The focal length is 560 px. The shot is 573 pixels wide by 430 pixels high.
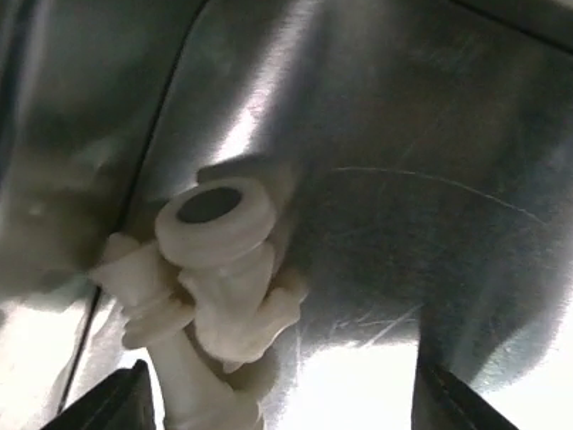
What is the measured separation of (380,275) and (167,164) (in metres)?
0.040

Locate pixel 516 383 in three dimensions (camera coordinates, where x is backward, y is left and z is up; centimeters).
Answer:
(-9.6, -4.0, -2.9)

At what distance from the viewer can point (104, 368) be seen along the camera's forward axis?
104 millimetres

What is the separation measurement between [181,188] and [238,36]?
0.026 metres

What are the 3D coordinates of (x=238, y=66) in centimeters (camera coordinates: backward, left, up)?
(-8.6, 0.8, 2.3)

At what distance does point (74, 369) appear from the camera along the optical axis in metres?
0.101

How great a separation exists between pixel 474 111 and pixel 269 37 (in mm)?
33

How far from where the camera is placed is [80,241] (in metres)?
0.079

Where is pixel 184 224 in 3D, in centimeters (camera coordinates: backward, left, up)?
(-8.4, 1.5, -0.1)

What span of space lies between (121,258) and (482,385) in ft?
0.213

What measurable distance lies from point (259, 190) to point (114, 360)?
0.143 feet

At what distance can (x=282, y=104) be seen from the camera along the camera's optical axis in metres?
0.088

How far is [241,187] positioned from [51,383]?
45 mm

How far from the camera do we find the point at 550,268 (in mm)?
89

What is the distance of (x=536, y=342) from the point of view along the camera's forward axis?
0.093m

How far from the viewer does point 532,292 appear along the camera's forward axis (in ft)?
0.297

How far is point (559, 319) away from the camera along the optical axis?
9.1 cm

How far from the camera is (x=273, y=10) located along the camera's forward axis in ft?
0.272
